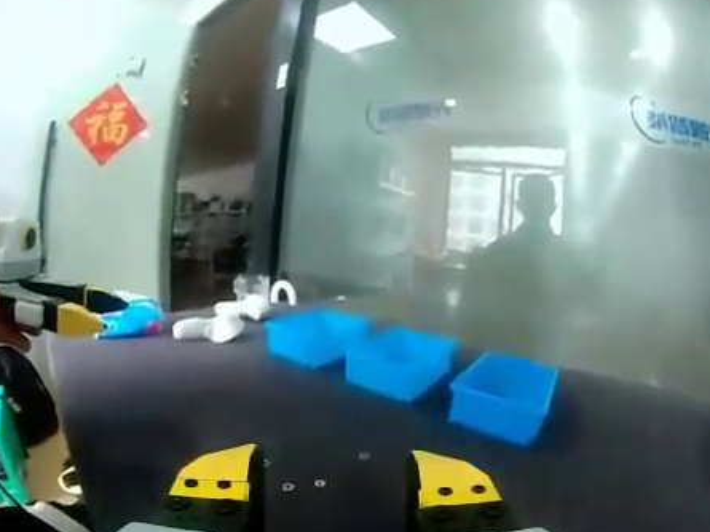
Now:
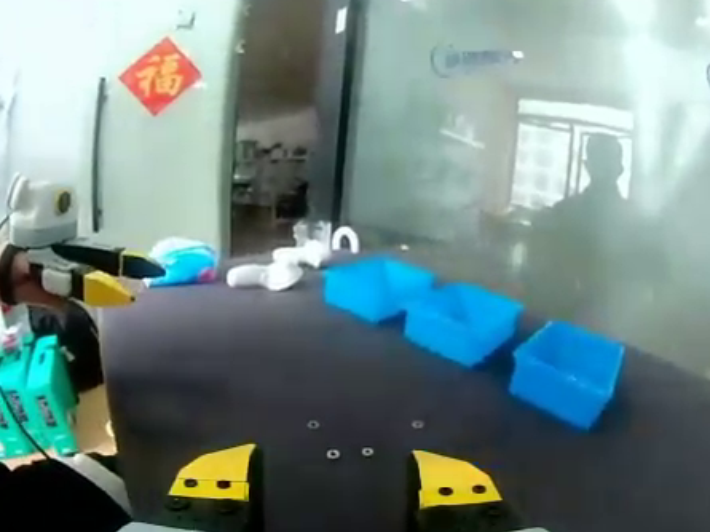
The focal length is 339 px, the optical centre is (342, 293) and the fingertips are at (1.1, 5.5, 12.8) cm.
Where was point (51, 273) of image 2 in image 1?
[24, 305]
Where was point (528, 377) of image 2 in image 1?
[467, 406]
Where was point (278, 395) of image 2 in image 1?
[230, 437]
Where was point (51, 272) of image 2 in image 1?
[24, 304]
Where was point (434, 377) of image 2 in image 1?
[376, 413]
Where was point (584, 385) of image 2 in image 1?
[522, 407]
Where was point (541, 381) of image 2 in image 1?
[480, 407]
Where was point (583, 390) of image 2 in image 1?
[521, 412]
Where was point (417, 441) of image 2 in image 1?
[368, 469]
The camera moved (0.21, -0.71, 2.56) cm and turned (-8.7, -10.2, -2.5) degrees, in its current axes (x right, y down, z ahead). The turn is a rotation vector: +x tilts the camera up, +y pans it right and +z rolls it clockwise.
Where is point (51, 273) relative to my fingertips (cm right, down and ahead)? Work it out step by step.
Match in image 1: (24, 305)
Lens distortion: too large to triangulate
Depth by eye ≈ 18.0 cm
Right of the camera ≈ -21.4 cm
Down from the camera ≈ -1.5 cm
Offset = (right, down, depth) - fingertips = (-21.4, -1.5, 18.0) - (1.1, 5.5, 12.8) = (-22.5, -7.0, 5.2) cm
Between the fingers? no
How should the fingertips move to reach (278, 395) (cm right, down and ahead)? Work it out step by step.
Match in image 1: (230, 437)
Lens distortion: too large to triangulate
Depth by eye ≈ 31.7 cm
Right of the camera ≈ -6.3 cm
Down from the camera ≈ 9.9 cm
Offset = (right, down, depth) - fingertips = (-6.3, 9.9, 31.7) - (1.1, 5.5, 12.8) = (-7.4, 4.4, 18.9) cm
Between the fingers? no
